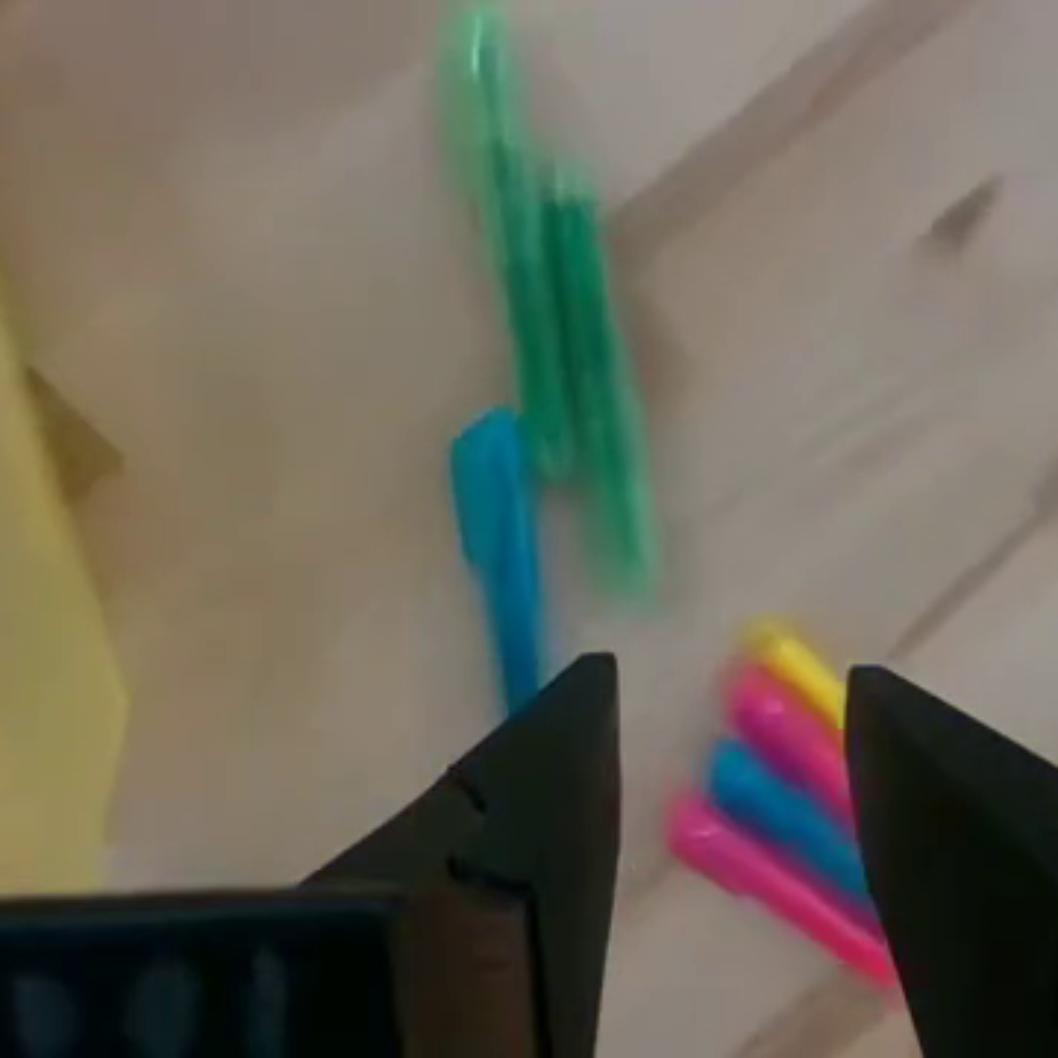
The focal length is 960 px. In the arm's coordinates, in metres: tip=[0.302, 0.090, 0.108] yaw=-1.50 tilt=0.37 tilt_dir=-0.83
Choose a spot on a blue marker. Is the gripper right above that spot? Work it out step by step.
Blue marker: at (489, 451)
Going straight down, the gripper lands at: (573, 576)
Error right in the image ≈ -0.017 m
Error up in the image ≈ 0.026 m
Image right, in the arm's axes = (cos(yaw), sin(yaw)) = (cos(-1.50), sin(-1.50)) = (0.071, -0.997)
Image up, in the arm's axes = (-sin(yaw), cos(yaw)) = (0.997, 0.071)
Move = error right * image right + error up * image up = -0.017 * (0.071, -0.997) + 0.026 * (0.997, 0.071) = (0.025, 0.019) m
Goal = tip + move = (0.302, 0.090) + (0.025, 0.019) = (0.327, 0.109) m
Length of the move = sqrt(0.025^2 + 0.019^2) = 0.031 m
Lined up (within 0.02 m)? 0.031 >= 0.02, so no
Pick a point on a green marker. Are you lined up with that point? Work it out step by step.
Green marker: at (621, 504)
Going straight down, the gripper lands at: (573, 576)
Error right in the image ≈ 0.010 m
Error up in the image ≈ 0.015 m
Image right, in the arm's axes = (cos(yaw), sin(yaw)) = (cos(-1.50), sin(-1.50)) = (0.071, -0.997)
Image up, in the arm's axes = (-sin(yaw), cos(yaw)) = (0.997, 0.071)
Move = error right * image right + error up * image up = 0.010 * (0.071, -0.997) + 0.015 * (0.997, 0.071) = (0.016, -0.009) m
Goal = tip + move = (0.302, 0.090) + (0.016, -0.009) = (0.318, 0.081) m
Length of the move = sqrt(0.016^2 + (-0.009)^2) = 0.018 m
Lined up (within 0.02 m)? 0.018 < 0.02, so yes
